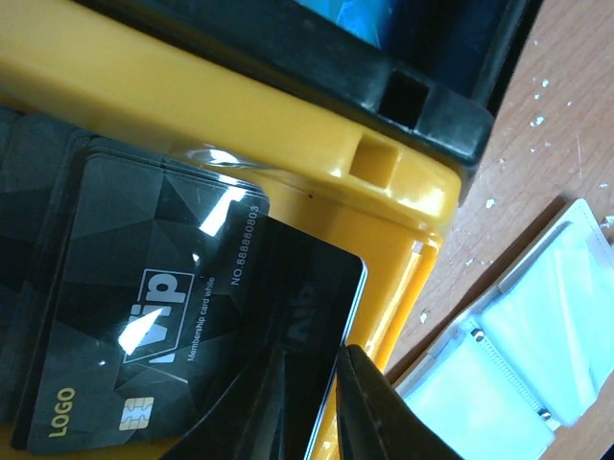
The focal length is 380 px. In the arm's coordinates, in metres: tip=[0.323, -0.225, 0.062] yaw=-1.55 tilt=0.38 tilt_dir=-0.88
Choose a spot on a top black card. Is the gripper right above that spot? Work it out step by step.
Top black card: at (192, 316)
Spot straight below the gripper: (309, 368)
Gap right in the picture ≈ -0.028 m
Gap up in the picture ≈ 0.008 m
Picture right, in the arm's axes = (cos(yaw), sin(yaw)) = (cos(-1.55), sin(-1.55)) = (0.021, -1.000)
Picture up, in the arm's axes = (-sin(yaw), cos(yaw)) = (1.000, 0.021)
Move = gap right * picture right + gap up * picture up = -0.028 * (0.021, -1.000) + 0.008 * (1.000, 0.021) = (0.007, 0.028) m
Goal = tip + move = (0.323, -0.225) + (0.007, 0.028) = (0.330, -0.197) m
Distance to move = sqrt(0.007^2 + 0.028^2) = 0.029 m
Lined up (within 0.02 m)? 0.029 >= 0.02, so no
